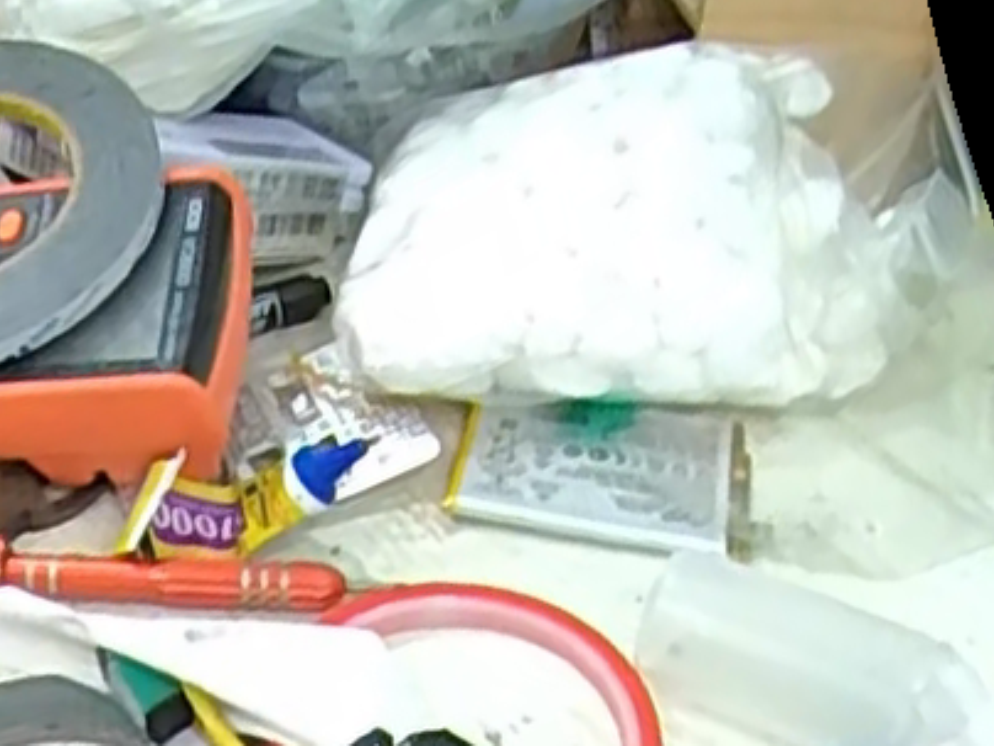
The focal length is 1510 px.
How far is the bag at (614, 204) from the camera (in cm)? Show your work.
Opposite edges: (366, 216), (973, 232)
Actual span ≈ 18.6 cm
Span in pixels = sqrt((973 - 366)^2 + (232 - 216)^2) = 607 px
Distance from the camera = focal length * actual span / span in pixels = 1510 * 18.6 / 607 = 46.3 cm
